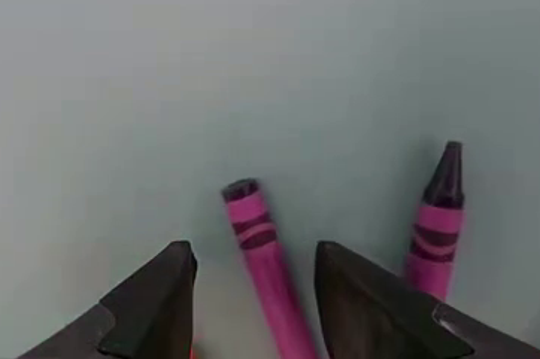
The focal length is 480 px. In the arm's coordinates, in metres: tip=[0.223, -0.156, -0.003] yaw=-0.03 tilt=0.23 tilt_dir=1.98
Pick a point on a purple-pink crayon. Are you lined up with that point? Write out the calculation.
Purple-pink crayon: at (436, 231)
Where the gripper would land: (253, 266)
Error right in the image ≈ 0.038 m
Error up in the image ≈ 0.010 m
Image right, in the arm's axes = (cos(yaw), sin(yaw)) = (cos(-0.03), sin(-0.03)) = (1.000, -0.030)
Image up, in the arm's axes = (-sin(yaw), cos(yaw)) = (0.030, 1.000)
Move = error right × image right + error up × image up = 0.038 × (1.000, -0.030) + 0.010 × (0.030, 1.000) = (0.038, 0.009) m
New position = tip + move = (0.223, -0.156) + (0.038, 0.009) = (0.261, -0.147) m
Distance to move = √(0.038² + 0.009²) = 0.039 m
Lined up (within 0.02 m)? 0.039 ≥ 0.02, so no
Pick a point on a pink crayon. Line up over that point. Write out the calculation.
Pink crayon: at (267, 280)
Where the gripper would land: (253, 266)
Error right in the image ≈ 0.003 m
Error up in the image ≈ -0.003 m
Image right, in the arm's axes = (cos(yaw), sin(yaw)) = (cos(-0.03), sin(-0.03)) = (1.000, -0.030)
Image up, in the arm's axes = (-sin(yaw), cos(yaw)) = (0.030, 1.000)
Move = error right × image right + error up × image up = 0.003 × (1.000, -0.030) + (-0.003) × (0.030, 1.000) = (0.003, -0.003) m
New position = tip + move = (0.223, -0.156) + (0.003, -0.003) = (0.226, -0.159) m
Distance to move = √(0.003² + (-0.003)²) = 0.004 m
Lined up already (within 0.02 m)? 0.004 < 0.02, so yes
